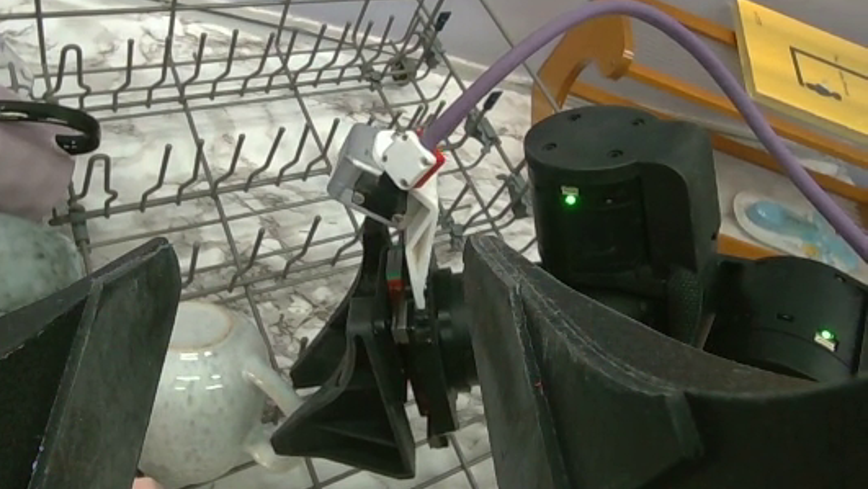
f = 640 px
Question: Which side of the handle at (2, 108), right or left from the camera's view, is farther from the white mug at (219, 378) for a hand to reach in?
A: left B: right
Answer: A

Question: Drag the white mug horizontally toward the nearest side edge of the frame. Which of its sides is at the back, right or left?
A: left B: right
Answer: B

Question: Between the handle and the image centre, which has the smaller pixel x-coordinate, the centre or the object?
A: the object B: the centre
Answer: A

